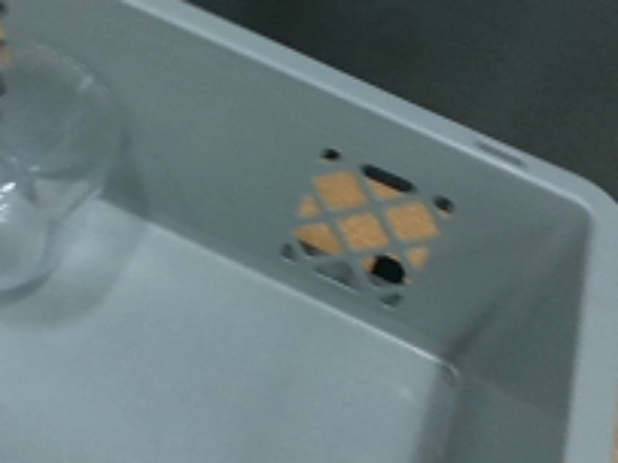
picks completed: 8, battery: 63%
(1) In this picture, how far from the camera is the point at (x=229, y=159)? (in centimeters)
Solution: 41.6cm
(2) How far do you reckon point (x=296, y=199) is from point (x=120, y=41)? (in centimeters)
Solution: 10.4cm
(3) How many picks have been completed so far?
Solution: 8 picks
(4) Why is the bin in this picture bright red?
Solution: It isn't red; the bin is grey.
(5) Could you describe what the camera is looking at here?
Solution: The view looks down into a grey bin with smooth walls and a rounded corner. A clear, transparent rounded object is at the left, and a lattice-patterned cutout in the bin's wall shows an orange-tan surface behind it. The area beyond the bin's rim is dark.
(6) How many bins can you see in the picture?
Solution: There is one bin in view.
(7) Give an estimate of the distance between the point at (x=229, y=159) and point (x=312, y=184). (in centimeters)
Solution: 3.9cm
